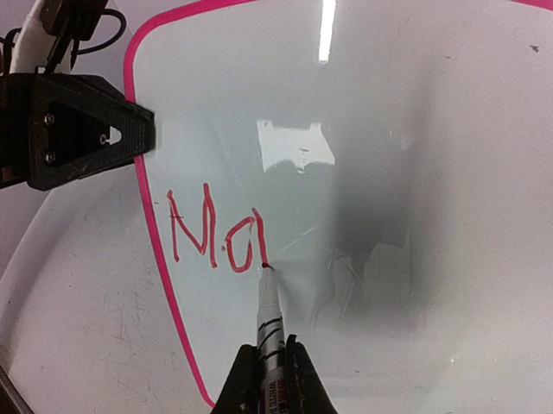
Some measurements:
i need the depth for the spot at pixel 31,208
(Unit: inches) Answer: approximately 18.9 in
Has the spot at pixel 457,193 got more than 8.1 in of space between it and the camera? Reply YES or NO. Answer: NO
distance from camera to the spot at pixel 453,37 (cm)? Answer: approximately 8.6 cm
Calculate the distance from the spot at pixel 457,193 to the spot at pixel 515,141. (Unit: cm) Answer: approximately 3.5 cm
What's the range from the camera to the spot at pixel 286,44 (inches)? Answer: approximately 4.1 in
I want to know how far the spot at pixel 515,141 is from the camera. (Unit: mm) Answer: approximately 91 mm
